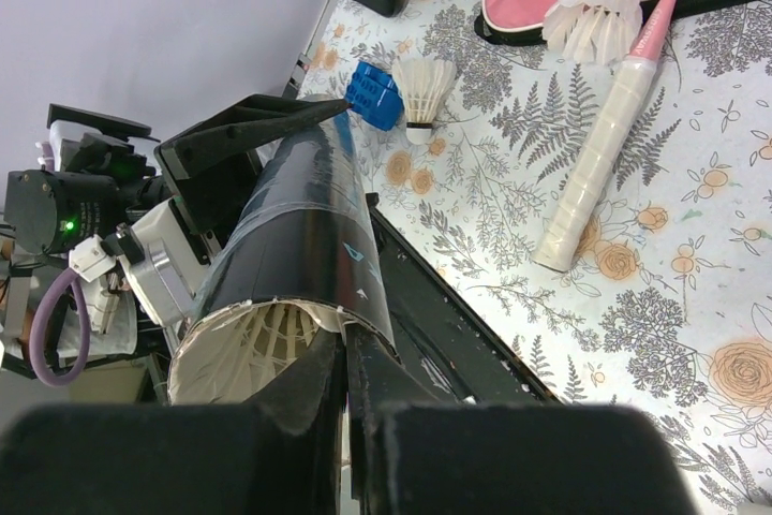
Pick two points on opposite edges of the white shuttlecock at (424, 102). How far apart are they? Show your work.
Actual size ≈ 8.3 cm
Edges: (424, 59), (424, 143)
Size in the image = 143 - 59 = 84 px
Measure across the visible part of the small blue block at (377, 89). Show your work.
Actual size ≈ 5.6 cm
Edges: (364, 118), (386, 73)
Size in the image = √((386 - 364)² + (118 - 73)²) = 50 px
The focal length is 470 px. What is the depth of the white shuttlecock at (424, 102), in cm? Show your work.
Depth = focal length · actual size / size in the image = 470 · 8.3 / 84 = 46.4 cm
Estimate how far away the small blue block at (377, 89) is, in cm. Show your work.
Depth = focal length · actual size / size in the image = 470 · 5.6 / 50 = 52.6 cm
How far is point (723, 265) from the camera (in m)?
0.303
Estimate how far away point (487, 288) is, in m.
0.435
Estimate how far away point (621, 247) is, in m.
0.350
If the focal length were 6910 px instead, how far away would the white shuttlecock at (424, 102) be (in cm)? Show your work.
Depth = focal length · actual size / size in the image = 6910 · 8.3 / 84 = 682.8 cm
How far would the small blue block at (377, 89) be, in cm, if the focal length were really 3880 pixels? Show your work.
Depth = focal length · actual size / size in the image = 3880 · 5.6 / 50 = 434.6 cm
